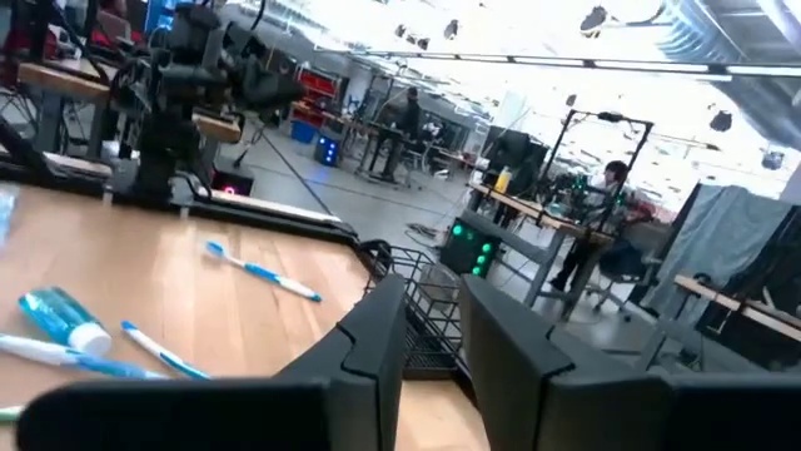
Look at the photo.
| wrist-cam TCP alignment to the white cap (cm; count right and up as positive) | [-26, -15] |
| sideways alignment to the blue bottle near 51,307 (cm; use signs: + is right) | -30 |
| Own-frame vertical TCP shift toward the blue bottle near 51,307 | down |
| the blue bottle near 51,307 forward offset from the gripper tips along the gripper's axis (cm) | 20 |
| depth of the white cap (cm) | 32 |
